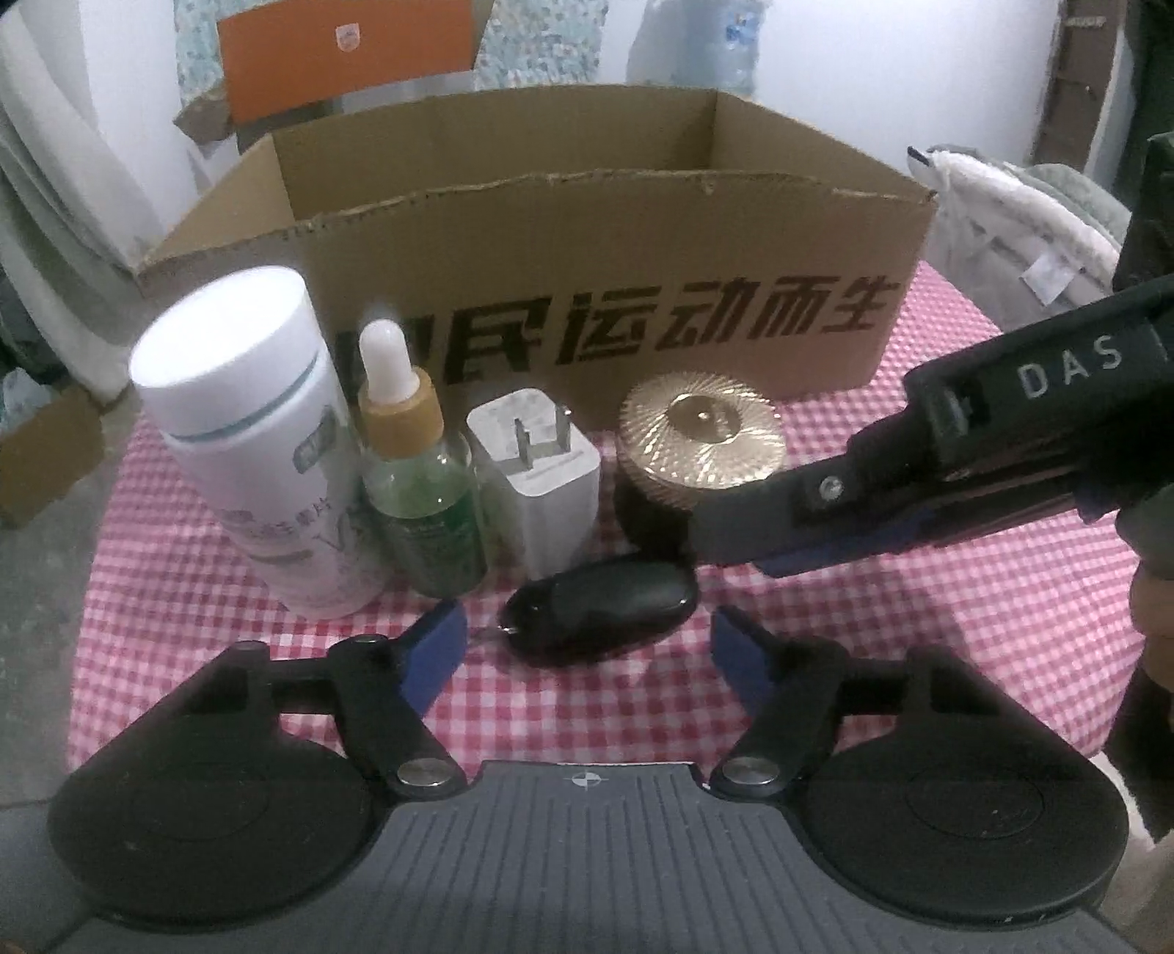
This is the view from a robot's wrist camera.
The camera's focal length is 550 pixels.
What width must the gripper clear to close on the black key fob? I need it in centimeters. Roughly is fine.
The true width of the black key fob is 3 cm.
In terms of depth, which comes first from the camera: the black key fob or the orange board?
Between the black key fob and the orange board, the lens is nearest to the black key fob.
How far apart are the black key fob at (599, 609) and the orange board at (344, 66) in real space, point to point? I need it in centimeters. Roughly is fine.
The black key fob and the orange board are 96 cm apart.
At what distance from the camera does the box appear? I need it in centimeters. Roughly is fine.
Seen from the camera, the box lies at a depth of 17 cm.
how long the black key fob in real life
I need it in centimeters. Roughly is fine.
The real-world length of the black key fob comes to approximately 6 cm.
